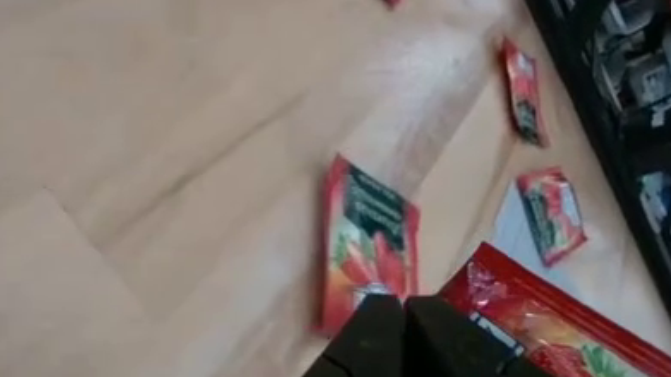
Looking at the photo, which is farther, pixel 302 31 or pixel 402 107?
pixel 402 107

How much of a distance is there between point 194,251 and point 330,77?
0.109 m

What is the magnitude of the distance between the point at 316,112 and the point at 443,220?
0.314 feet

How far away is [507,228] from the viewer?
34.2cm

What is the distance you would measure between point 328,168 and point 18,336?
13.0 centimetres

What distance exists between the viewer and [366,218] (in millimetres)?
233

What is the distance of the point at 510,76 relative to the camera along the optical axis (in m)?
0.401

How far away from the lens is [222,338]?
0.169m

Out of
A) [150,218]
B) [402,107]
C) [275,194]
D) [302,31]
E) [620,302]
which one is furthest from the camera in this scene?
[620,302]

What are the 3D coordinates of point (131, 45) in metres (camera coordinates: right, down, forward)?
(-0.063, -0.044, 0.174)

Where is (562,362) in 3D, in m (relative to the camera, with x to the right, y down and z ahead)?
(0.044, 0.034, 0.105)

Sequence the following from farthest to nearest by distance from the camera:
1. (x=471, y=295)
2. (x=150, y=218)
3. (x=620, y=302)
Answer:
(x=620, y=302) → (x=150, y=218) → (x=471, y=295)

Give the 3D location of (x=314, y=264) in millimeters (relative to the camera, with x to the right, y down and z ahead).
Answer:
(-8, 29, 208)

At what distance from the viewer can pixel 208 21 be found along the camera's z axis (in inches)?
7.93

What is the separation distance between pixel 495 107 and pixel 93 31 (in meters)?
0.281

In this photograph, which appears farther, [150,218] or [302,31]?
[302,31]

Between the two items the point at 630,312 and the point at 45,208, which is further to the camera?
the point at 630,312

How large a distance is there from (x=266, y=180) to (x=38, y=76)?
0.079 meters

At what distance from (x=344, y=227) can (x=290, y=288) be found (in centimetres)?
3.7

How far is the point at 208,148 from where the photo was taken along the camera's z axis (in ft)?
0.608

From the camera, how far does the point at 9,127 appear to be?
140 millimetres

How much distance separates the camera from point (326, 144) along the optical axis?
0.233 meters

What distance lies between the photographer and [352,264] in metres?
0.216
